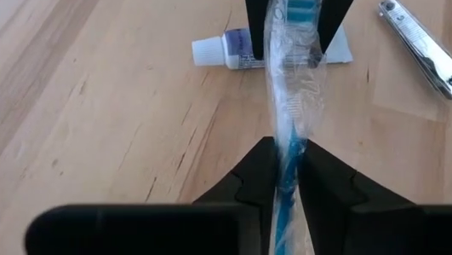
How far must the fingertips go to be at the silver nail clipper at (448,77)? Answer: 12.1cm
